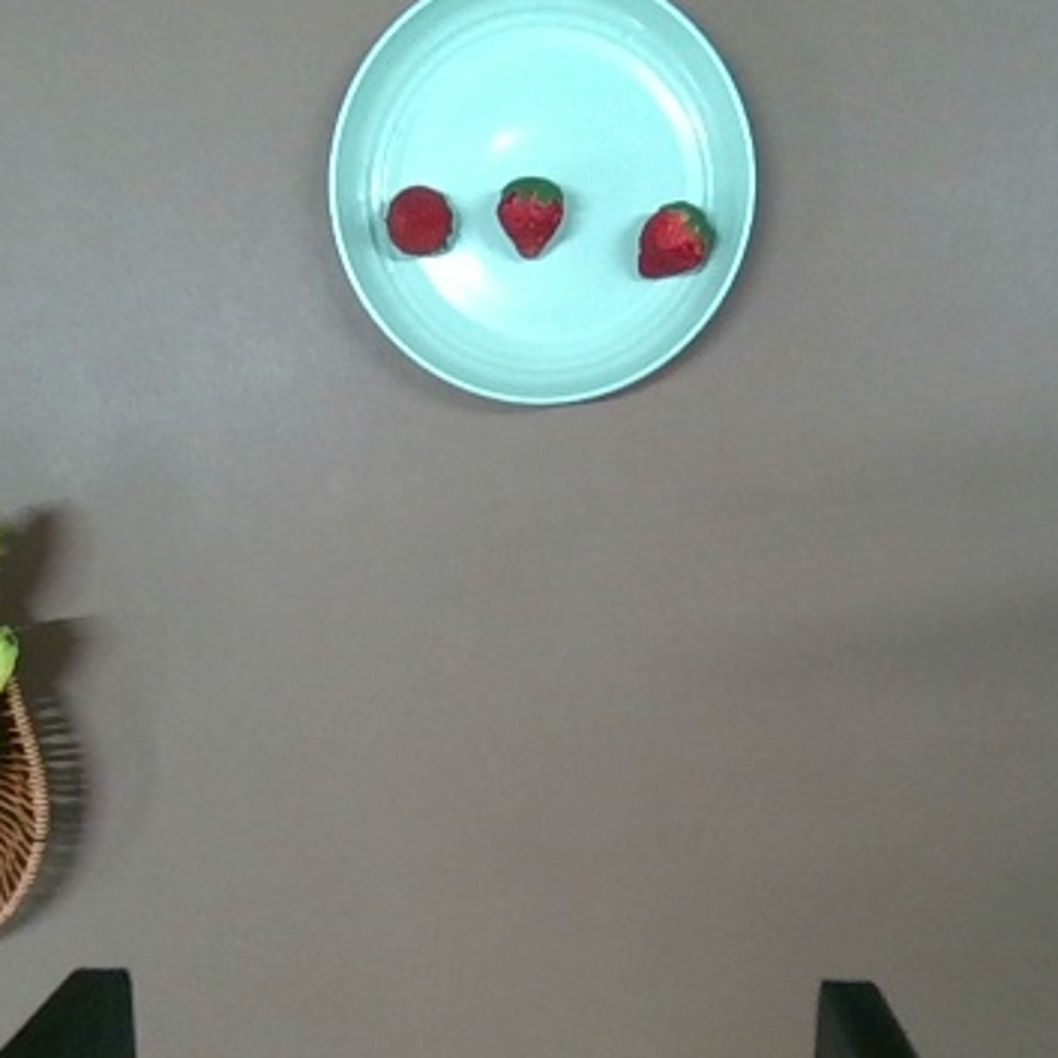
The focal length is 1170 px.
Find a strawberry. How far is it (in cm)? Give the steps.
Position in the image: (529, 205)
Edge pixels: (530, 178), (530, 259)
Size in pixels = 259 - 178 = 81 px
Physical size ≈ 3.6 cm
Depth = focal length * physical size / size in pixels = 1170 * 3.6 / 81 = 52.0 cm
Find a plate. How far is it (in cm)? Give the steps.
Position in the image: (555, 70)
Edge pixels: (331, 181), (753, 181)
Size in pixels = 753 - 331 = 422 px
Physical size ≈ 19.8 cm
Depth = focal length * physical size / size in pixels = 1170 * 19.8 / 422 = 54.9 cm
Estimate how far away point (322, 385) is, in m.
0.583
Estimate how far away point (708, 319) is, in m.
0.547
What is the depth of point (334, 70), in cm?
55.5
